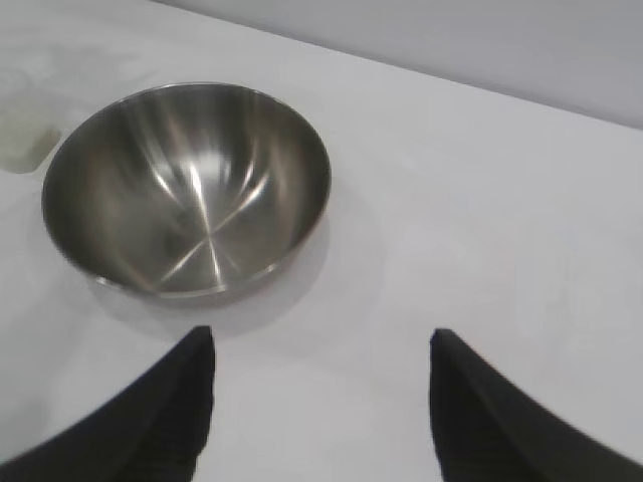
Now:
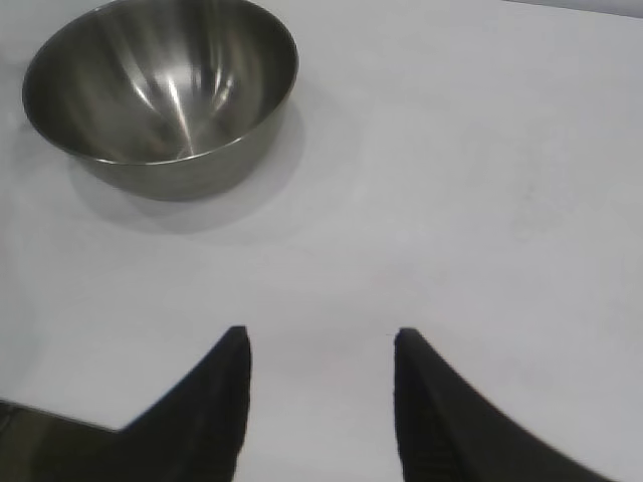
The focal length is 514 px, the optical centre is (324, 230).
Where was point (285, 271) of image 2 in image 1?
[299, 400]
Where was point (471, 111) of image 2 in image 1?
[502, 229]
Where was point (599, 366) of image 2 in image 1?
out of view
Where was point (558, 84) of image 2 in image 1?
[595, 206]
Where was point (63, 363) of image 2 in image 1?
out of view
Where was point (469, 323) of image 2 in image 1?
out of view
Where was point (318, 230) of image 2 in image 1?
[336, 354]
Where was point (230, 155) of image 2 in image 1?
[254, 284]
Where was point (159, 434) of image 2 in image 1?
on the gripper
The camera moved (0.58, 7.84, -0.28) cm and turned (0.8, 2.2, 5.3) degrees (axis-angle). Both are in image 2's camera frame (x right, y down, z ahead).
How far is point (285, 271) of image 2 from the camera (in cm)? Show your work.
Match in image 1: (299, 400)
Lens distortion: small
With the camera's turn undone = (299, 400) rotated by (-0.8, -2.2, -5.3) degrees = (295, 411)
Shift in y = 411 - 271 = 140 px
Pixels from centre = 411 - 230 = 181 px
Depth = (focal length * move down - pixels from centre * move ahead) / shift = (514 * 7.84 - 181 * (-0.28)) / 140 = (4029.76 - (-50.68)) / 140 = 4080.44 / 140 = 29.1 cm
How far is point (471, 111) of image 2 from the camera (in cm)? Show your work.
Match in image 1: (502, 229)
Lens distortion: small
With the camera's turn undone = (502, 229) rotated by (-0.8, -2.2, -5.3) degrees = (480, 221)
Shift in y = 221 - 111 = 110 px
Pixels from centre = 221 - 230 = -9 px
Depth = (focal length * move down - pixels from centre * move ahead) / shift = (514 * 7.84 - (-9) * (-0.28)) / 110 = (4029.76 - 2.52) / 110 = 4027.24 / 110 = 36.6 cm
